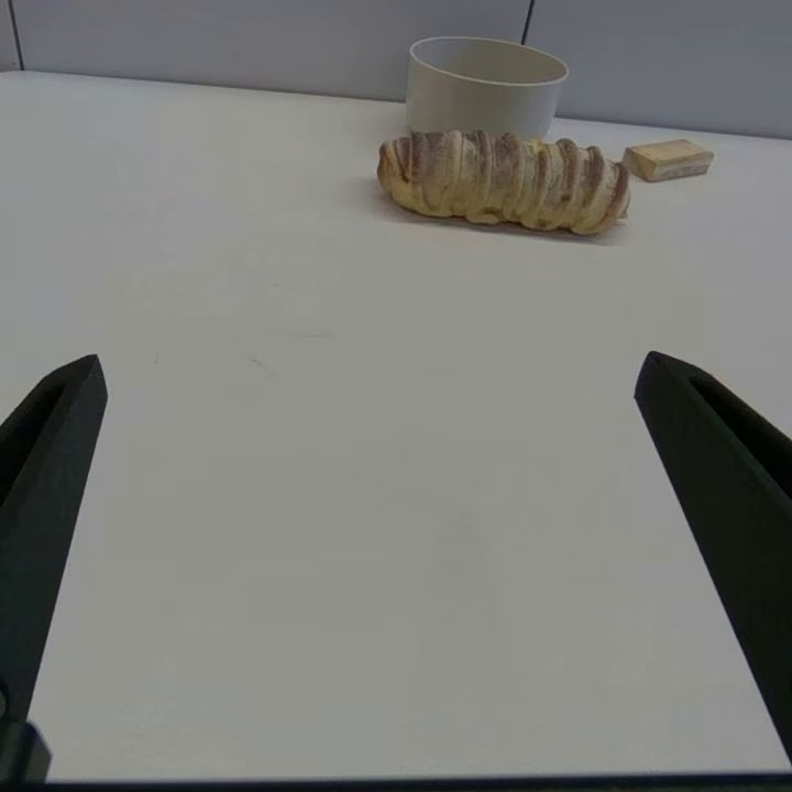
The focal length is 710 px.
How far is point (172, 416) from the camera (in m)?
0.283
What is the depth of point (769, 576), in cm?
8.8
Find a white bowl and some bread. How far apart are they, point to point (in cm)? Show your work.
White bowl: pixel (495, 100), depth ≈ 46.5 cm
Bread: pixel (475, 177), depth ≈ 41.1 cm
Difference across the image ≈ 7.3 cm
Depth difference = 46.5 - 41.1 = 5.4 cm
Distance = √(difference across the image² + depth difference²) = √(7.3² + 5.4²) = 9.1 cm
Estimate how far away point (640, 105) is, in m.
0.583
